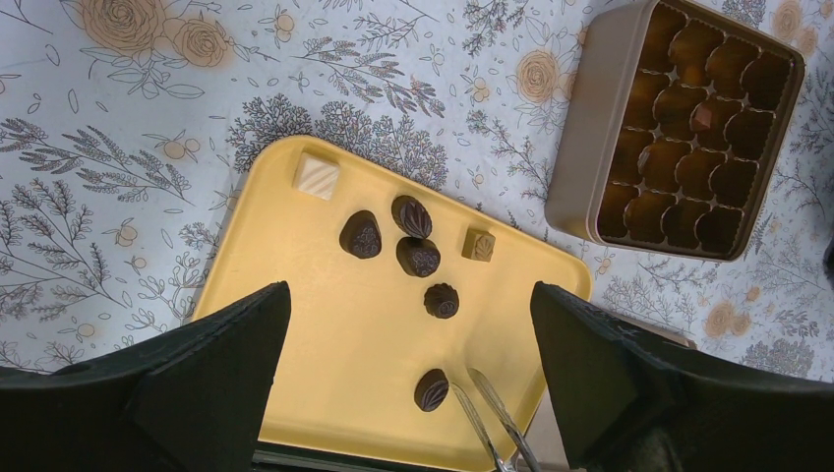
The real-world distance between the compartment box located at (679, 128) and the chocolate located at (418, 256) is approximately twenty-four centimetres.
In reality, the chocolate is three centimetres wide.
